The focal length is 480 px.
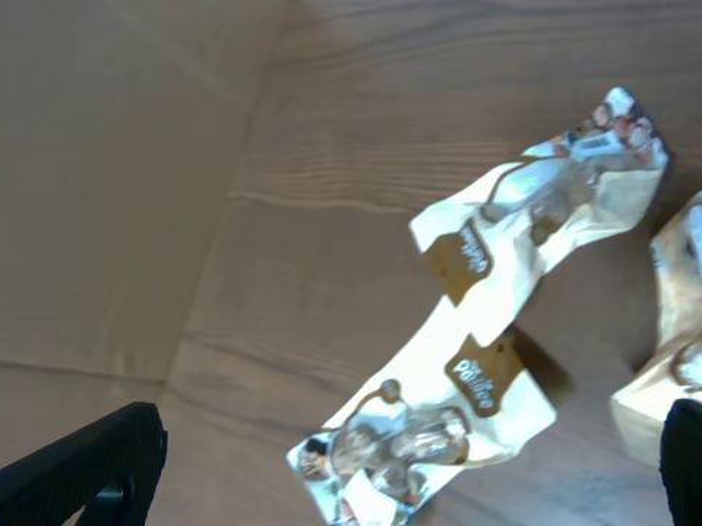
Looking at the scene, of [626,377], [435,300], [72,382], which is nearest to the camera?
[626,377]

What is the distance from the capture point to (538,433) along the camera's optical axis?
36.6cm

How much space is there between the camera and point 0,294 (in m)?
0.480

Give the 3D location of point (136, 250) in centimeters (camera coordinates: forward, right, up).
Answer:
(57.8, -25.1, 1.5)

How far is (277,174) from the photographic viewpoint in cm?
62.5

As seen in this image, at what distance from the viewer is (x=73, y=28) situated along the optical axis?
1.663 ft

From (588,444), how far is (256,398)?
342 mm

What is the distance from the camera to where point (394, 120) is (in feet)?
1.788

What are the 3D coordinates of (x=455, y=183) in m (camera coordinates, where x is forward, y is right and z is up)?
(0.475, 0.107, 0.081)

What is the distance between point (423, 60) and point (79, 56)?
0.369 metres

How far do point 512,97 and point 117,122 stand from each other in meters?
0.431

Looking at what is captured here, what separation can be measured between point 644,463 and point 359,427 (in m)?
0.236

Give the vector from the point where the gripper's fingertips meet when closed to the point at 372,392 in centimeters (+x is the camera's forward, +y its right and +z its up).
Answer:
(36.1, 1.5, -9.1)

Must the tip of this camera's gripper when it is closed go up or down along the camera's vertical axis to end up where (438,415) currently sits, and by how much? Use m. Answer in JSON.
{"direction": "down", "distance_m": 0.092}

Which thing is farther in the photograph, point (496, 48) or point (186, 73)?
point (186, 73)

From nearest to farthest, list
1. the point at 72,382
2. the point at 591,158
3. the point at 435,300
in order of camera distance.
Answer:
the point at 591,158
the point at 435,300
the point at 72,382

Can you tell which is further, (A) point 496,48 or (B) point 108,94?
(B) point 108,94

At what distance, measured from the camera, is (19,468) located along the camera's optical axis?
2.89 inches

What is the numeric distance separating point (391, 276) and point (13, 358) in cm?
38.3

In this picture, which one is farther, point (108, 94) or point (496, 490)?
point (108, 94)

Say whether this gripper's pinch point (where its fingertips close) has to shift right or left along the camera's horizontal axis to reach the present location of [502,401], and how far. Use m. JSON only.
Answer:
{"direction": "right", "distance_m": 0.112}

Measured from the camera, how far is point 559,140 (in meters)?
0.422

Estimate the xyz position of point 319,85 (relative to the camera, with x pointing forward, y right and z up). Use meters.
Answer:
(0.634, -0.040, 0.235)

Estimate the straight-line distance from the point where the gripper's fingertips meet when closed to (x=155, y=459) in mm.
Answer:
47

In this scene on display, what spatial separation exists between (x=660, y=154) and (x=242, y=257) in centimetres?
46.8

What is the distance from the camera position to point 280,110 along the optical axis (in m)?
0.661

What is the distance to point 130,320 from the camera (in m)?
0.582
